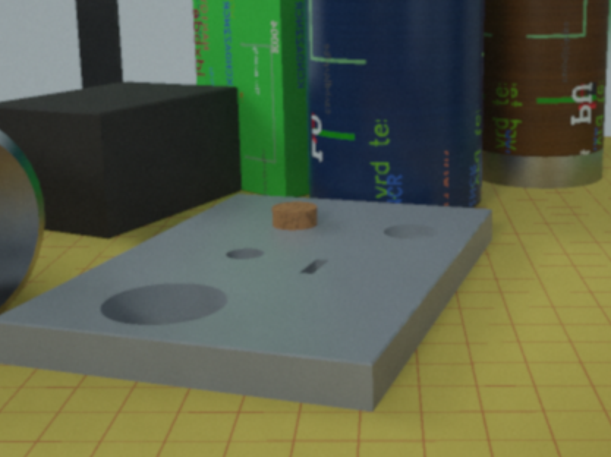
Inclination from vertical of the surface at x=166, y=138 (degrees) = 0 deg
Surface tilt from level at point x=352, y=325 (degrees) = 0 deg
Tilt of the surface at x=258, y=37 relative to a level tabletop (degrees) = 90 deg
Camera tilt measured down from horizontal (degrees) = 15 deg
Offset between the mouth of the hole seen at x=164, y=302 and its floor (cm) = 1.0 cm
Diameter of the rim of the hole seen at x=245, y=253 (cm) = 1.2 cm
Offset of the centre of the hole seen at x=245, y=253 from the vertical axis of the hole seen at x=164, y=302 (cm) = 4.9 cm
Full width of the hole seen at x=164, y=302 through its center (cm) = 3.4 cm
